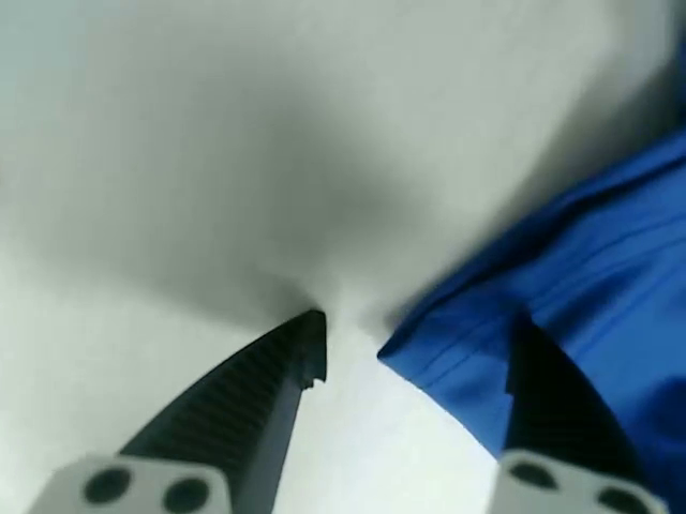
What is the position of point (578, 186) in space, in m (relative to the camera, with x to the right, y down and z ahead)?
(0.056, -0.018, 0.120)

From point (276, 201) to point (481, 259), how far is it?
5.7 centimetres

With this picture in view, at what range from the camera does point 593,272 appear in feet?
0.418

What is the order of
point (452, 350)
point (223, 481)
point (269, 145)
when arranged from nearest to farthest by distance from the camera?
point (223, 481), point (269, 145), point (452, 350)

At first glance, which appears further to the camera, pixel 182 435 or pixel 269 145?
pixel 269 145

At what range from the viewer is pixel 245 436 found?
0.288 feet

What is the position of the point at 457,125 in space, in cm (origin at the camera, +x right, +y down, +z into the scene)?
(2.5, -3.1, 11.5)

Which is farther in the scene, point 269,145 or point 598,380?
point 598,380

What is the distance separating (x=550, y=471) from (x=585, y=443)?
0.012m

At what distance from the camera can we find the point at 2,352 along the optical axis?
0.462ft

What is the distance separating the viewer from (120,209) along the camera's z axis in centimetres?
12.3

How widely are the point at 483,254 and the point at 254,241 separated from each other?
6.1cm

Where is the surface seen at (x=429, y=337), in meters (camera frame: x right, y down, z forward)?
(0.022, 0.023, 0.138)

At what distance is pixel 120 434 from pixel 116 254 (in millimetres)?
64

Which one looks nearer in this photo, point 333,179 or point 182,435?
point 182,435

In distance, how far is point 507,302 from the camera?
133 millimetres

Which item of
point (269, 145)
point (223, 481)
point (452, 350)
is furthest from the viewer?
point (452, 350)

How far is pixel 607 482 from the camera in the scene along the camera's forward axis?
0.074m

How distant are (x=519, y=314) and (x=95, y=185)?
0.116 meters

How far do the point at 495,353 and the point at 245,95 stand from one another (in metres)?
0.098

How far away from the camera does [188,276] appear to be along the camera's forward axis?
131 millimetres

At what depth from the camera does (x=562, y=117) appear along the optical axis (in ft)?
0.377

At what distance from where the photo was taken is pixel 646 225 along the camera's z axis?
0.119 metres
